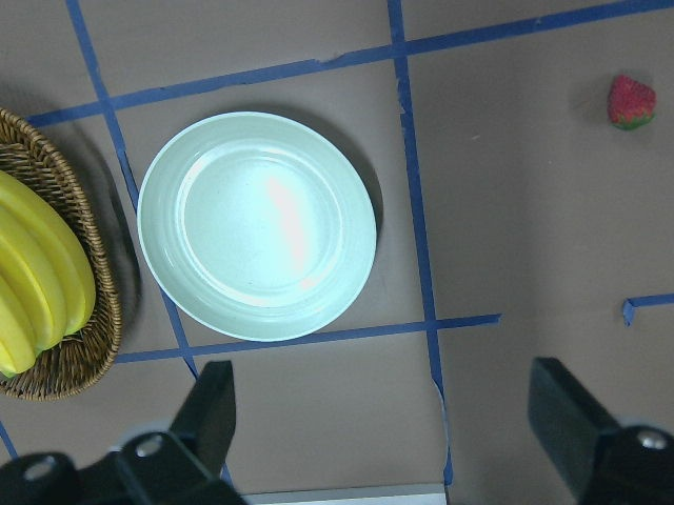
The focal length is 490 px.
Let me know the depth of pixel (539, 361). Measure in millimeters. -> 139 millimeters
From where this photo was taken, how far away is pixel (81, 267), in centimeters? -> 42 centimeters
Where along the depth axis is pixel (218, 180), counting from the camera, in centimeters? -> 40 centimeters
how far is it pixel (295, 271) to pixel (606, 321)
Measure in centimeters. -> 28 centimeters
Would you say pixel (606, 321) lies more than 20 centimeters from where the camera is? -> yes
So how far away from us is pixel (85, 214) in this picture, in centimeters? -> 39 centimeters
